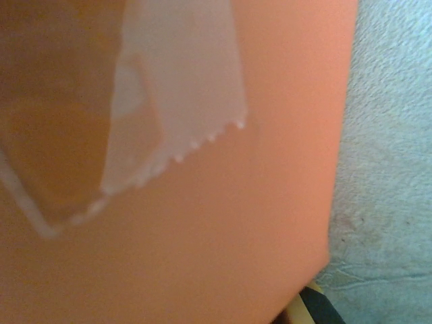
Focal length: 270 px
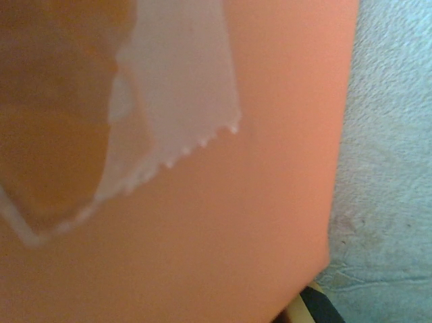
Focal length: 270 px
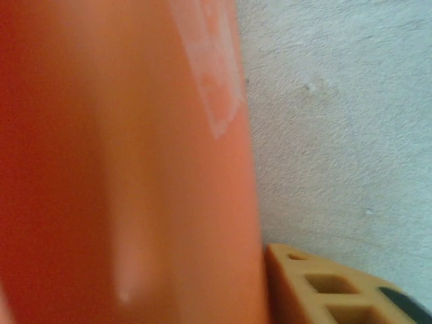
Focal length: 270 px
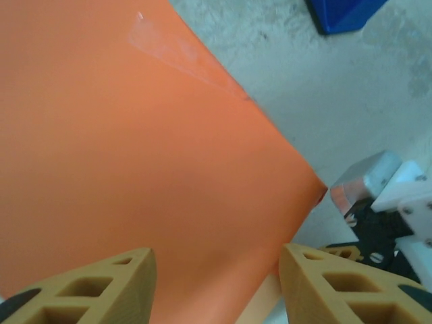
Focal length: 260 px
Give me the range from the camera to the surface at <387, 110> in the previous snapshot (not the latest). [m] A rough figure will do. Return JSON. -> {"value_m": 0.08}
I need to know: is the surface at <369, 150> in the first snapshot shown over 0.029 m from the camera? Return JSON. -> {"value": true}
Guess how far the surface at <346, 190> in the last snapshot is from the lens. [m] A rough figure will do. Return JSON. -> {"value_m": 0.13}
